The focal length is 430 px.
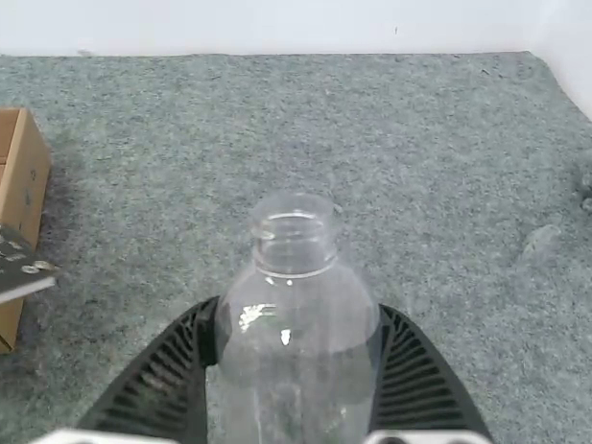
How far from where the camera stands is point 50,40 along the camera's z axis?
415mm

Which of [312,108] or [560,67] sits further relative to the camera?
[560,67]

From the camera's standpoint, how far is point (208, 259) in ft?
1.003

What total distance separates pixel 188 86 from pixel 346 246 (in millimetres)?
228

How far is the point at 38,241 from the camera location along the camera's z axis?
0.296 metres

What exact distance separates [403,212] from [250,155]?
13.9 centimetres

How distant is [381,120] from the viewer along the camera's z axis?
0.436 metres

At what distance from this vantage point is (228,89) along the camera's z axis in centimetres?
43.0

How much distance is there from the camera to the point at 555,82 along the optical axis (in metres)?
0.535

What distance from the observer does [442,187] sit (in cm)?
38.7

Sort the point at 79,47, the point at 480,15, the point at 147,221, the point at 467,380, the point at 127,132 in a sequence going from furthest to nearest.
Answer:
the point at 480,15 → the point at 79,47 → the point at 127,132 → the point at 147,221 → the point at 467,380

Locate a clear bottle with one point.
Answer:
(293, 299)

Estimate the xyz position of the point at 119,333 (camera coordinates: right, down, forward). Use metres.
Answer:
(-0.107, 0.068, 0.265)

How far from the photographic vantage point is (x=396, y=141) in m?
0.418

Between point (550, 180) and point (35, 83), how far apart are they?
48.8 centimetres

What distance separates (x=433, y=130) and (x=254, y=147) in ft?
0.608

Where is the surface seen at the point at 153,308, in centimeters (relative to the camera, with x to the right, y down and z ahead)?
(-9.1, 5.5, 27.8)

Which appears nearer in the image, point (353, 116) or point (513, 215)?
point (513, 215)
